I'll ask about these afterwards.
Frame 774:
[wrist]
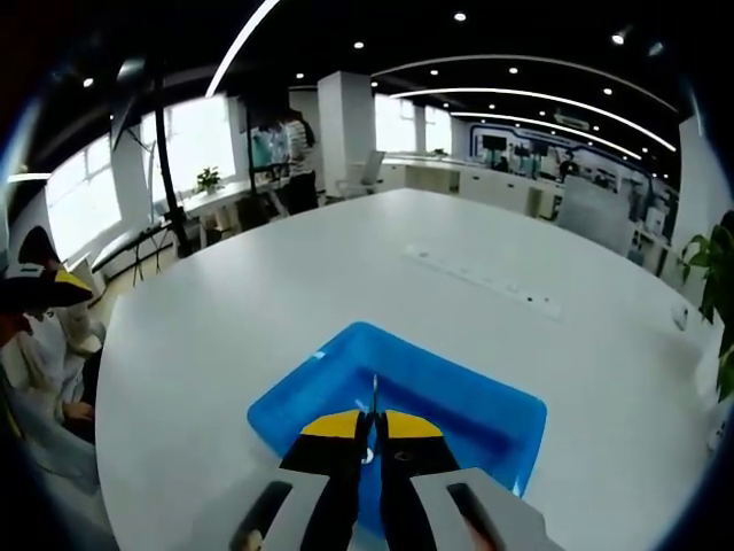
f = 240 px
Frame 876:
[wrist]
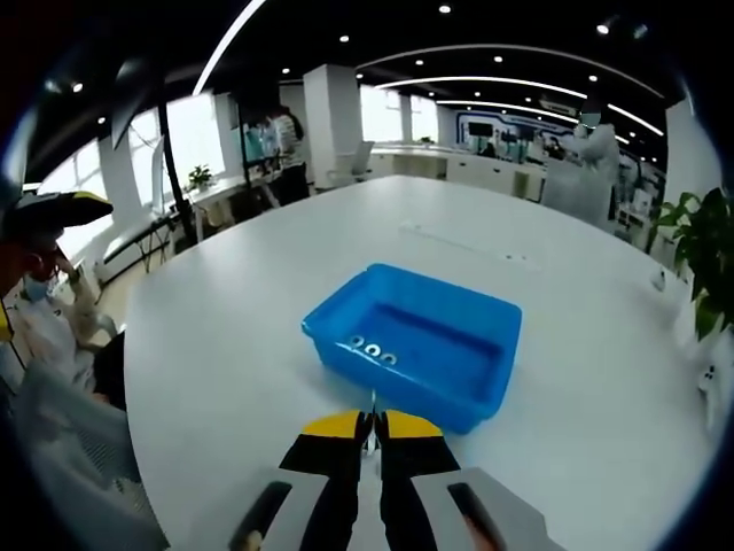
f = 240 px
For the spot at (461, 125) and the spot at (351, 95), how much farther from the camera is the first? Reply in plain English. Relative to the camera, the spot at (461, 125) is deeper than the spot at (351, 95) by 80in.
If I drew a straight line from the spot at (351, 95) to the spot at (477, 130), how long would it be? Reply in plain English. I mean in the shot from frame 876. In the real scene, the spot at (351, 95) and the spot at (477, 130) are separated by 99in, point to point.
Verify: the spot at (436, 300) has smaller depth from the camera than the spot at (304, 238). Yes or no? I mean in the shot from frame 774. yes
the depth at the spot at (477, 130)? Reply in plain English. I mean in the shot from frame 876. Seen from the camera, the spot at (477, 130) lies at a depth of 142in.
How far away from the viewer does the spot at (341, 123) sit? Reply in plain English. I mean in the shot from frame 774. Measured from the camera, the spot at (341, 123) is 114in away.
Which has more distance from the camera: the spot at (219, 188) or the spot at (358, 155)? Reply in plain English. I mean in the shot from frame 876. Comparing how far the spot at (358, 155) and the spot at (219, 188) are from the camera, the farther is the spot at (358, 155).
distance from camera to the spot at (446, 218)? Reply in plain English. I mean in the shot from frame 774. The range from the camera to the spot at (446, 218) is 24in.
